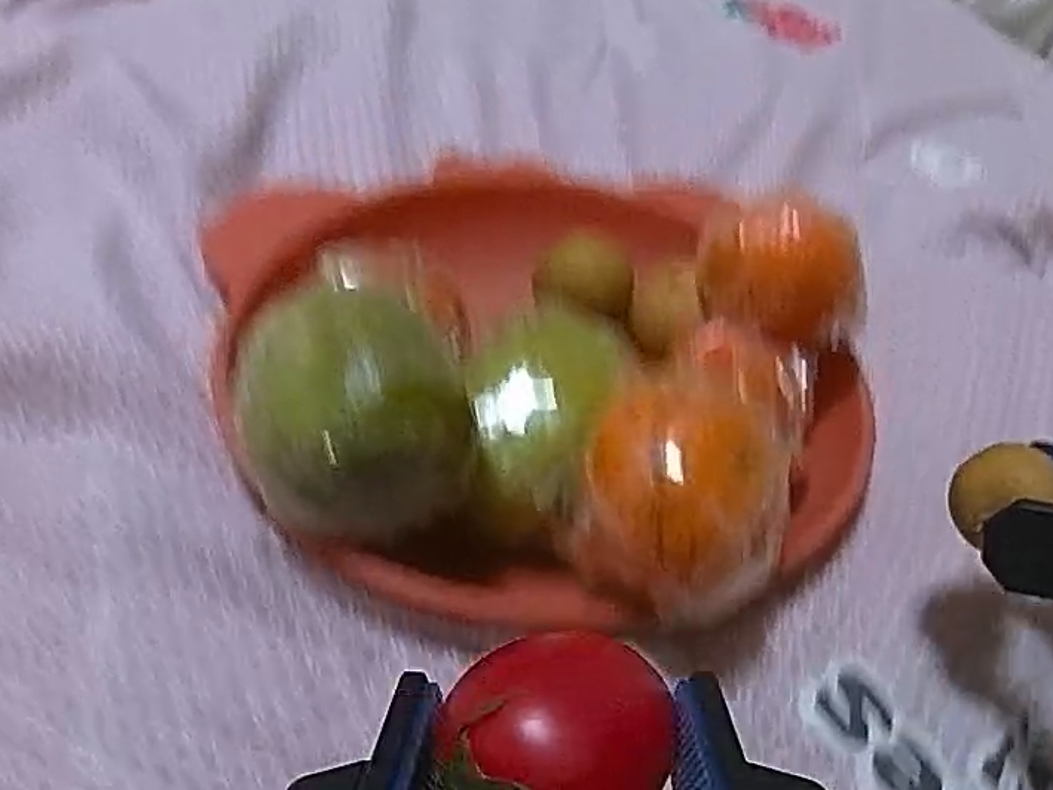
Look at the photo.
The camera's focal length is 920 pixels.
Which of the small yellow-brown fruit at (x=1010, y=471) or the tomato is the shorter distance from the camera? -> tomato
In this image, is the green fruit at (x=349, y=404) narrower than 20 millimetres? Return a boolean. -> false
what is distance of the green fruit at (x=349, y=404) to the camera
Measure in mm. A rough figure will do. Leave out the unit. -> 149
